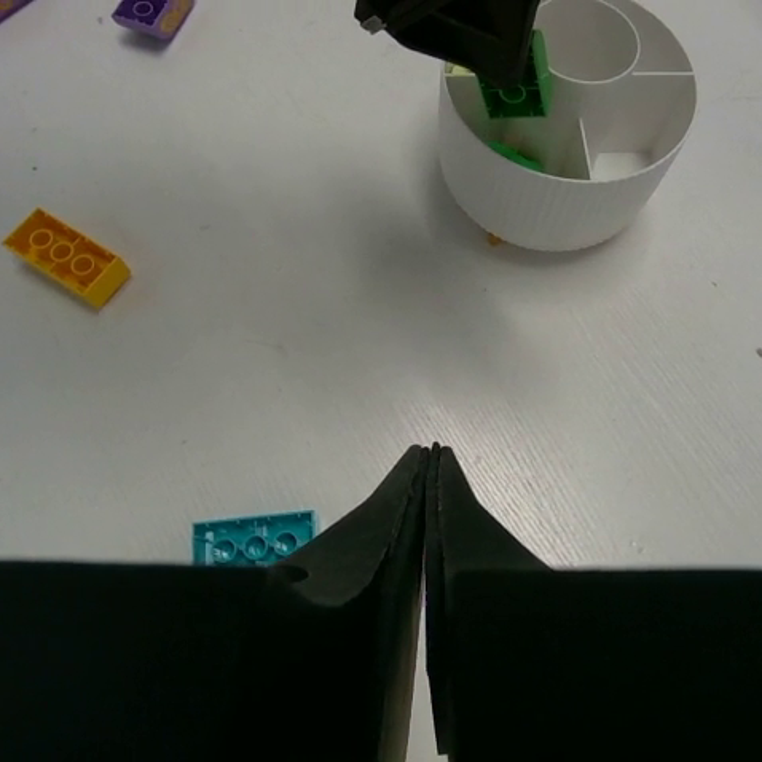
**What's the end-to-end length of the orange-yellow brick, in m?**
0.068 m

**For the orange-yellow brick, is its width over 0.018 m? Return a boolean.**
true

**What's the range from the camera to the orange-yellow brick, in m?**
0.375 m

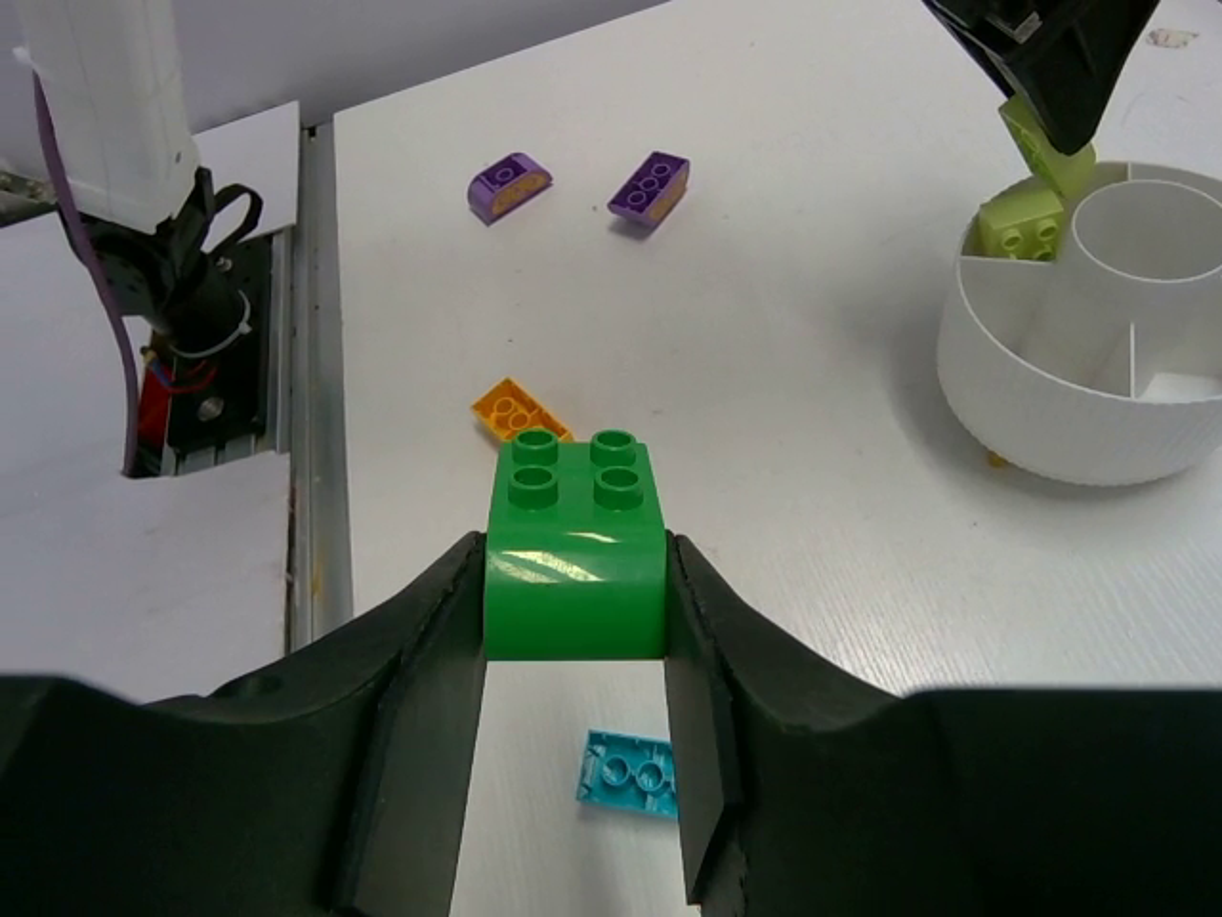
**What's the range from the camera to the green brick, in m?**
0.127 m

